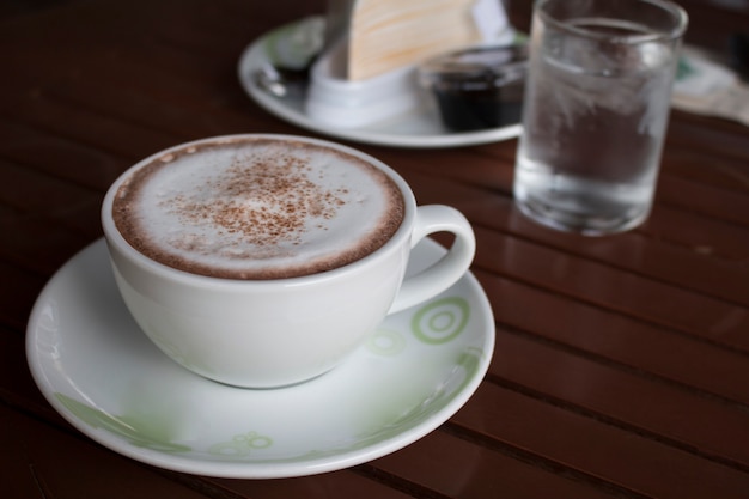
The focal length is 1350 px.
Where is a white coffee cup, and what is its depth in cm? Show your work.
Pixel: (281, 308)
Endpoints: (131, 311), (468, 265)
Span in pixels = sqrt((468 - 131)**2 + (311 - 265)**2) = 340 px
True span ~ 10.9 cm
Depth = focal length * true span / span in pixels = 1350 * 10.9 / 340 = 43.3 cm
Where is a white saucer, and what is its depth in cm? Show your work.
Pixel: (253, 419)
Endpoints: (34, 376), (475, 387)
Span in pixels = sqrt((475 - 34)**2 + (387 - 376)**2) = 441 px
True span ~ 14.7 cm
Depth = focal length * true span / span in pixels = 1350 * 14.7 / 441 = 45.0 cm
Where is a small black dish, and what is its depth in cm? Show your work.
Pixel: (477, 86)
Endpoints: (424, 86), (524, 81)
Span in pixels = sqrt((524 - 424)**2 + (86 - 81)**2) = 100 px
True span ~ 4.8 cm
Depth = focal length * true span / span in pixels = 1350 * 4.8 / 100 = 64.8 cm
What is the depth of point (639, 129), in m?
0.574
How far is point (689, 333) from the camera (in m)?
0.512
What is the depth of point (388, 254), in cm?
43.3
